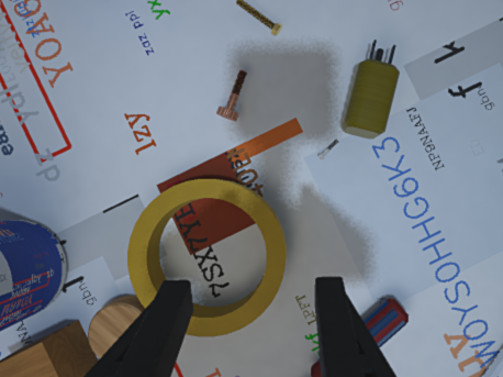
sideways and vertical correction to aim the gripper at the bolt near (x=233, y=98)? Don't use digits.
One inch left / one inch up.
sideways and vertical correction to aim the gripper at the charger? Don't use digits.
Two inches right / one inch up.
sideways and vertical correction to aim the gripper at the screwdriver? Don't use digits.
Three inches right / five inches down.
